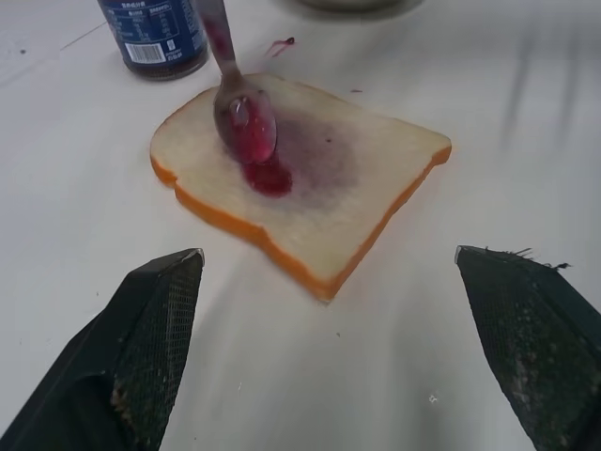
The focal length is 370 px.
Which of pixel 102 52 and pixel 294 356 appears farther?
pixel 102 52

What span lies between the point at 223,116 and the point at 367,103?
101 mm

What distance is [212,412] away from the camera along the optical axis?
132 mm

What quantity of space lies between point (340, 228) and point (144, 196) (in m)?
0.10

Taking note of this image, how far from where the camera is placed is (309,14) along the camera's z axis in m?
0.30

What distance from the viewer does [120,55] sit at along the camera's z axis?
278 millimetres

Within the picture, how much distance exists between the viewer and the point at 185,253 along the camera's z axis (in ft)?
0.31

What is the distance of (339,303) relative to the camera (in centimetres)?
15.4

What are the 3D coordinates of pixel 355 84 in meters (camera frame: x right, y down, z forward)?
(0.036, -0.093, 0.241)

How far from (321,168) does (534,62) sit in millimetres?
179

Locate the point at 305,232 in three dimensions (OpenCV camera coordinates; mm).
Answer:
(3, 3, 162)

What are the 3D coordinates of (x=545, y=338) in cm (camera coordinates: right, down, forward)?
(4.4, 2.0, 6.7)

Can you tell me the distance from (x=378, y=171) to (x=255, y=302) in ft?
0.28

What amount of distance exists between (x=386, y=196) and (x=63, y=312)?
0.492ft

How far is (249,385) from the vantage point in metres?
0.14

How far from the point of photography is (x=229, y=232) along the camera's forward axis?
0.17 meters

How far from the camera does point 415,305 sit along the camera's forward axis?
0.15 metres

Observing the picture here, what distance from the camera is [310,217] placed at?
0.17m

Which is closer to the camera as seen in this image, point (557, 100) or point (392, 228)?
point (392, 228)

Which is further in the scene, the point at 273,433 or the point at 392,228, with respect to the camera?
the point at 392,228

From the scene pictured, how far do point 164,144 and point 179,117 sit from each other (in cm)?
2.0

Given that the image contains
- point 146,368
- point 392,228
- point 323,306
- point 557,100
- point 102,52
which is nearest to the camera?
point 146,368

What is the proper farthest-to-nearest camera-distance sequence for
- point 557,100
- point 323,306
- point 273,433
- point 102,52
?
point 102,52, point 557,100, point 323,306, point 273,433
